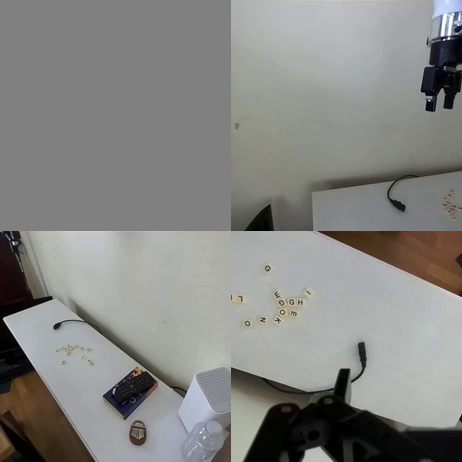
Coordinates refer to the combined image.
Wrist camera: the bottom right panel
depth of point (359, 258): 52.4 cm
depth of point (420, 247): 126.4 cm
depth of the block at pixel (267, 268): 53.3 cm
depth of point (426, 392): 60.8 cm
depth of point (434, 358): 58.1 cm
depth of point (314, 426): 11.4 cm
